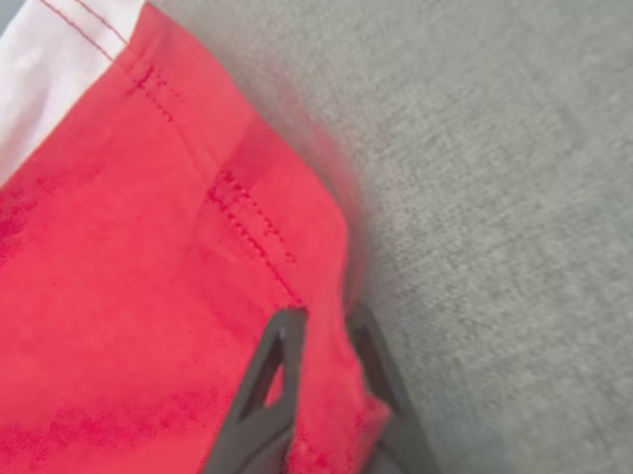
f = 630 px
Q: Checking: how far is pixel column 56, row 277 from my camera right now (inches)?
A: About 6.0 inches.
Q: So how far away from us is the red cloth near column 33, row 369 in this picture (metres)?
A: Estimated at 0.145 metres.
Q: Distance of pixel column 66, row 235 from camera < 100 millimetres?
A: No
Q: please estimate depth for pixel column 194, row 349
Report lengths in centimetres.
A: It's roughly 12.2 centimetres from the lens.
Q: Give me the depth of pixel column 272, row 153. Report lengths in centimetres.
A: Around 12.4 centimetres.
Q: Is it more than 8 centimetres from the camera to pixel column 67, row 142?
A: Yes
